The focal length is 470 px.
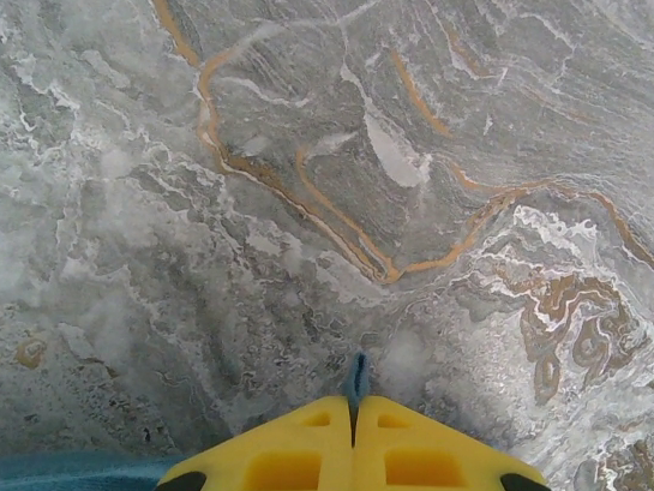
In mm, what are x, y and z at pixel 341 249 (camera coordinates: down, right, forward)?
(1, 5, 146)

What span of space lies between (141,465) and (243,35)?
13.1 cm

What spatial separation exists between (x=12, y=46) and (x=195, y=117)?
0.048 metres

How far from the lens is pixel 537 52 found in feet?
0.486

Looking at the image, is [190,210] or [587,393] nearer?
[190,210]

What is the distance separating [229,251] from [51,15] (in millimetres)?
77

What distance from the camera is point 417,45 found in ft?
0.463

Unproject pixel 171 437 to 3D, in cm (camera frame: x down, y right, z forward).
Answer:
(5.9, -4.8, 14.5)

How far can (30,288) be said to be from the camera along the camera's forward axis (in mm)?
133

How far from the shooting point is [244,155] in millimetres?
137

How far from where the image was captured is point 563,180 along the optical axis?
15.6 centimetres

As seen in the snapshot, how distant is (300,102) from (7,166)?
0.265ft

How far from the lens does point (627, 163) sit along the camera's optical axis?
0.522 feet

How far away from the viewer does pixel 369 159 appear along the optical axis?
0.471 ft

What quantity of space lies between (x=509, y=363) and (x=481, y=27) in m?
0.112

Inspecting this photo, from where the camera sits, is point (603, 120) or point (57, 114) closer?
point (57, 114)

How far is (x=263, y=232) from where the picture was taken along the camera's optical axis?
141mm

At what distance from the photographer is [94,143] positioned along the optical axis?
0.130m

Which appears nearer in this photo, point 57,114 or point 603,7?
point 57,114

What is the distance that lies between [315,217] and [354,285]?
25 millimetres

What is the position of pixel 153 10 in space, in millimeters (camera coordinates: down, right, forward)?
(-63, -47, 128)
